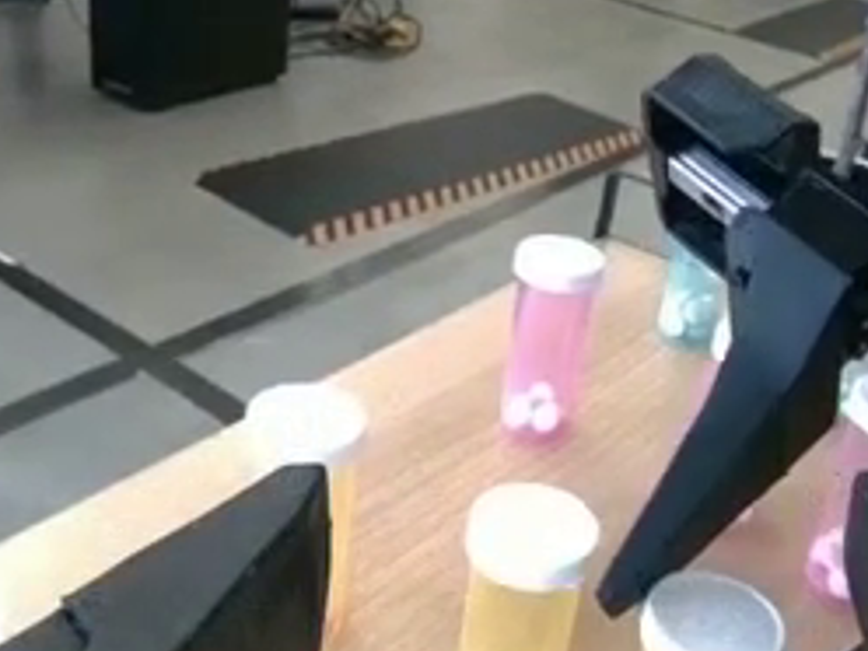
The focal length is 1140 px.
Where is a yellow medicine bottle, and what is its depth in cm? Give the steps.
Location: (537, 530)
Opposite edges: (463, 615), (568, 641)
Size in the image = sqrt((568 - 463)^2 + (641 - 615)^2) = 108 px
Actual size ≈ 2.2 cm
Distance = focal length * actual size / size in the image = 1140 * 2.2 / 108 = 23.2 cm
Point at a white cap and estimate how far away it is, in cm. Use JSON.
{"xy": [715, 635], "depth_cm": 20.9}
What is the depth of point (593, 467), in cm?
35.0
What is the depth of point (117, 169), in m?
2.942
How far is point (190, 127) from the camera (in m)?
3.276
